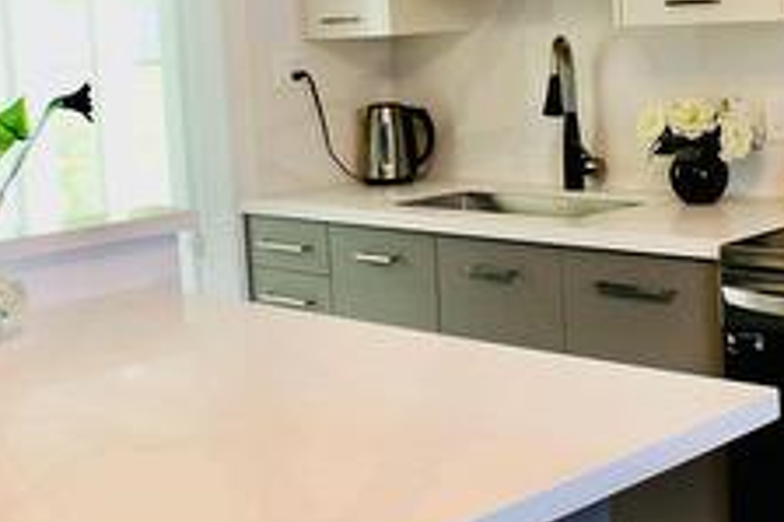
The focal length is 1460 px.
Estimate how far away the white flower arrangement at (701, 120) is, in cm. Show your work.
Edges: (636, 129), (764, 129)
Actual size ~ 30.0 cm
Apparent size = 764 - 636 = 128 px
Distance from the camera = focal length * actual size / apparent size = 1460 * 30.0 / 128 = 342.2 cm
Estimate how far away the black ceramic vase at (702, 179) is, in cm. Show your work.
Edges: (668, 176), (729, 176)
Actual size ~ 14.3 cm
Apparent size = 729 - 668 = 61 px
Distance from the camera = focal length * actual size / apparent size = 1460 * 14.3 / 61 = 342.3 cm
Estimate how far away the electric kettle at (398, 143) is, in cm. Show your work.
Edges: (396, 101), (396, 185)
Actual size ~ 24.1 cm
Apparent size = 185 - 101 = 84 px
Distance from the camera = focal length * actual size / apparent size = 1460 * 24.1 / 84 = 418.9 cm
